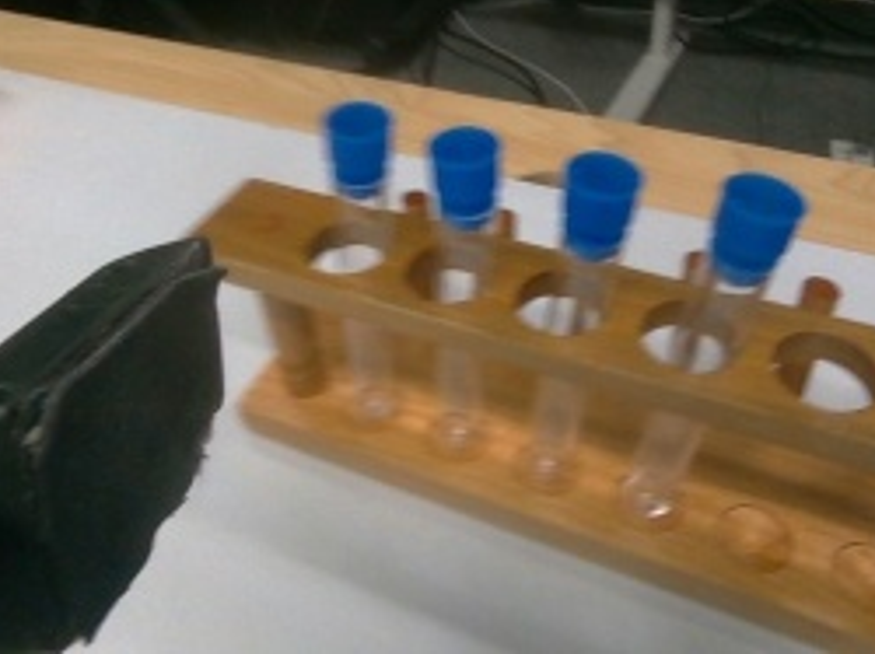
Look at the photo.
Ignore everything else; how wide is the blue cap located at (600, 187)?
Answer:
14 millimetres
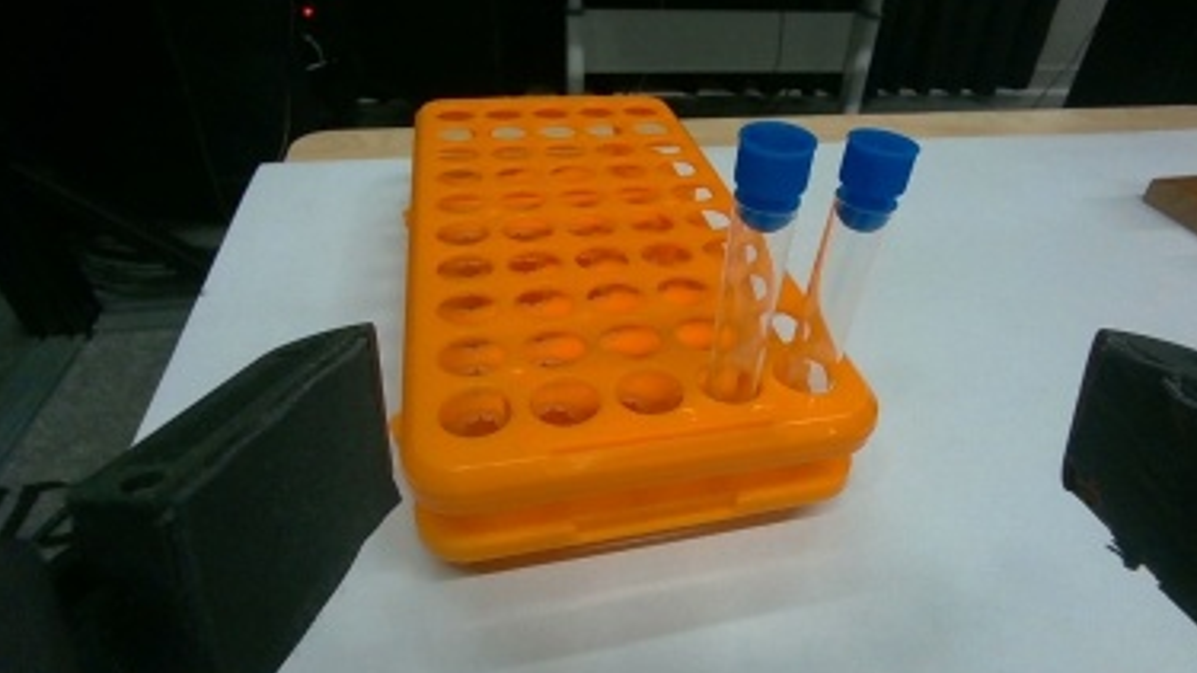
Ignore everything else; how wide is the test tube located at (777, 148)?
Answer:
14 millimetres
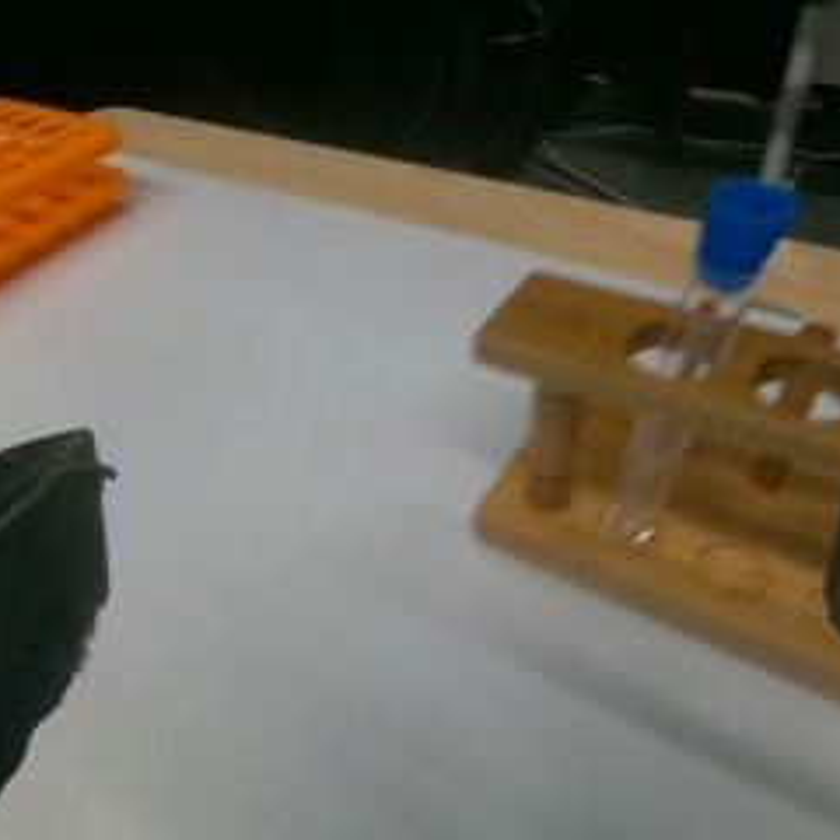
Ignore everything else; how wide is the cap located at (750, 204)?
Answer:
14 millimetres
